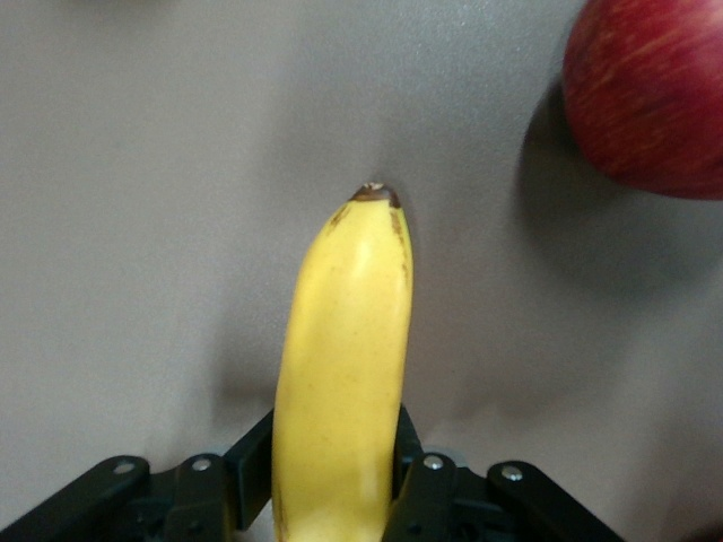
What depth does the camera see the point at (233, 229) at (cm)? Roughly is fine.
16
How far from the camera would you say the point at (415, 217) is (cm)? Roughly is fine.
15
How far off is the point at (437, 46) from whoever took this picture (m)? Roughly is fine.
0.15
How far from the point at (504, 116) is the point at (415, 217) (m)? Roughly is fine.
0.05
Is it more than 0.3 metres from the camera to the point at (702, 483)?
no
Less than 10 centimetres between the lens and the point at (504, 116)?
no
